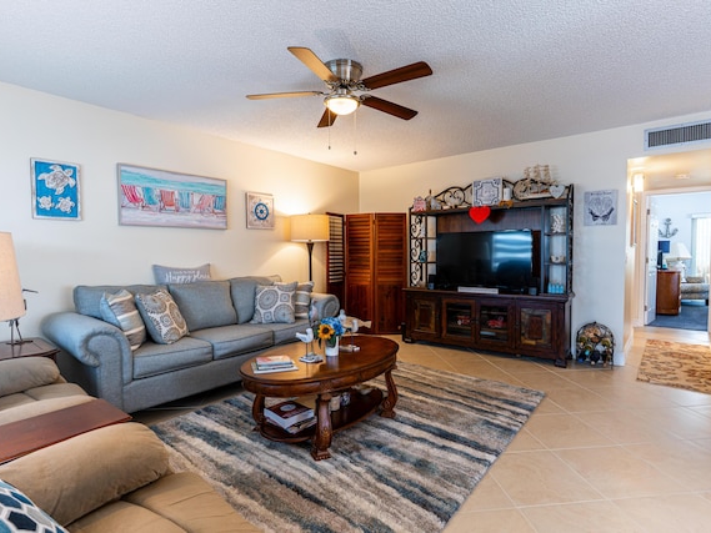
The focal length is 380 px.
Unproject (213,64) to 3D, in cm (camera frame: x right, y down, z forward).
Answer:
(-94, -134, 255)

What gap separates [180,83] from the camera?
9.27 feet

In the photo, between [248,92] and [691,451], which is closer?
[691,451]

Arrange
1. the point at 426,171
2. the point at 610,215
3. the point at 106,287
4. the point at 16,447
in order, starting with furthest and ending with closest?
the point at 426,171 > the point at 610,215 > the point at 106,287 > the point at 16,447

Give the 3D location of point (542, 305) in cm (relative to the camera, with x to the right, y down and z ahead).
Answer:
(198, 41, 401)

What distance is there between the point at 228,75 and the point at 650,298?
23.7 feet

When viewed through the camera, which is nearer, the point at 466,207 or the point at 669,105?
the point at 669,105

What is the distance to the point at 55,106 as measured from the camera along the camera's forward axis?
308 cm

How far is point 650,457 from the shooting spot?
2.25 meters

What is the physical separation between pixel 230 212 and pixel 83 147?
1437 millimetres

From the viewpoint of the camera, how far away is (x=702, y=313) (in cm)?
707

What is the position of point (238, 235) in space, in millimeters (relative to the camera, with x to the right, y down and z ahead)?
(-1336, -355, 4384)

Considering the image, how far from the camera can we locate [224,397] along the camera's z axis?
3.25 meters

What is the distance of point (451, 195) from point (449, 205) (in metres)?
0.14

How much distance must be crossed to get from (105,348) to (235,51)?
6.90 feet

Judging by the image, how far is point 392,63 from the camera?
255cm

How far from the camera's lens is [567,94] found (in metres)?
3.06

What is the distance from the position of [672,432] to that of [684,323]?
491 centimetres

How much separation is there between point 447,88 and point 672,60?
1447 mm

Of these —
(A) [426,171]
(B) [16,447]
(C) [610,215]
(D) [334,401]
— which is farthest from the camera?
(A) [426,171]

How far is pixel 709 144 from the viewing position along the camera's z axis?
3470mm

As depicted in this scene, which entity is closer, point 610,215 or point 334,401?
point 334,401

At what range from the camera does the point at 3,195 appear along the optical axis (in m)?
2.84
